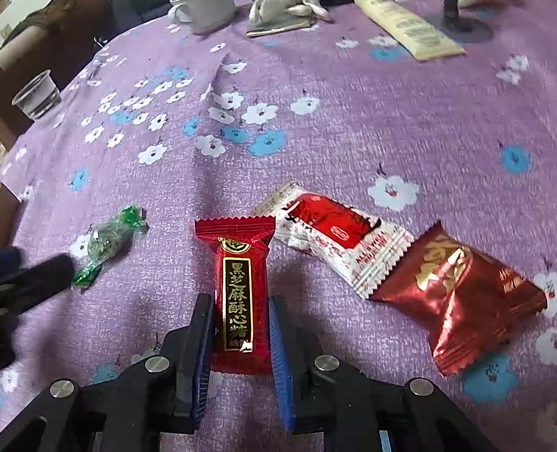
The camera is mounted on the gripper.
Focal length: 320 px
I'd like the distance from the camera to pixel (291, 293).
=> It's 5.9 inches away.
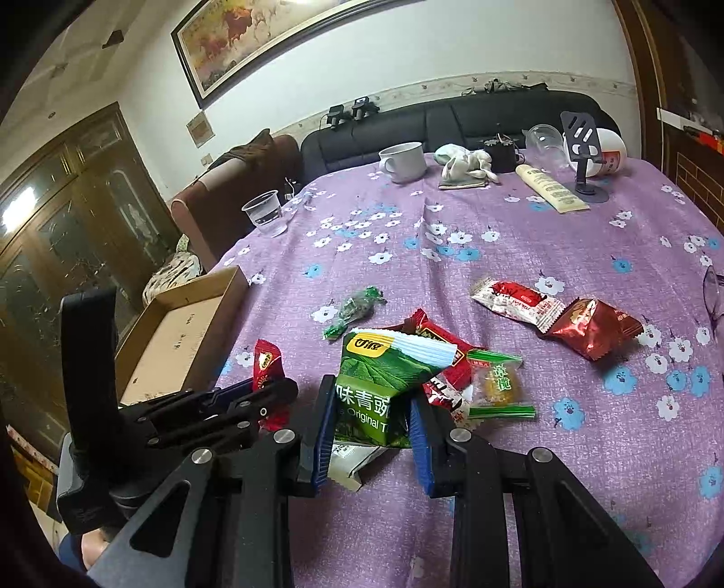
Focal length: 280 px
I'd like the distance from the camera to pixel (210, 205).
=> It's 46.5 inches away.
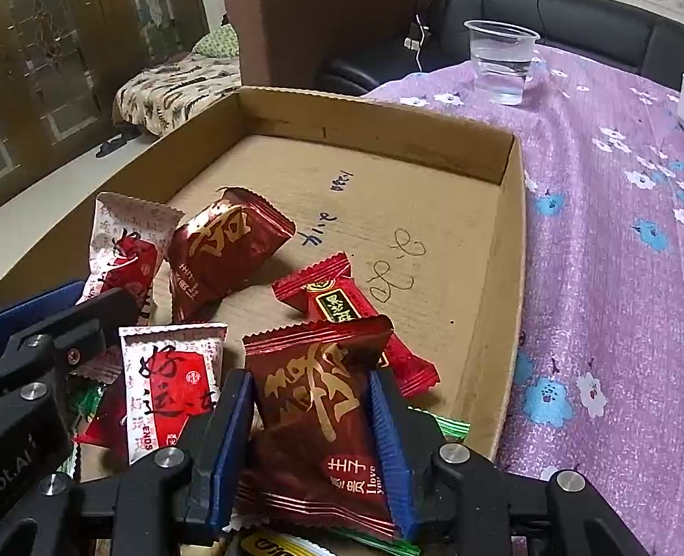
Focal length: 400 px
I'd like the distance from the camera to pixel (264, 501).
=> It's 3.7 inches away.
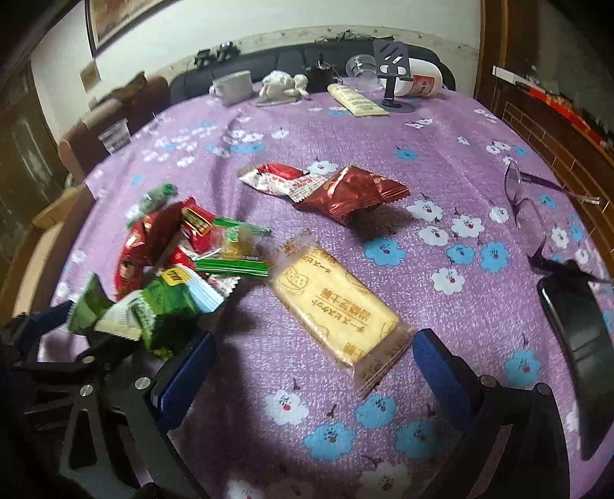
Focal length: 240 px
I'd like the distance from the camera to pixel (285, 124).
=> It's 10.9 inches away.
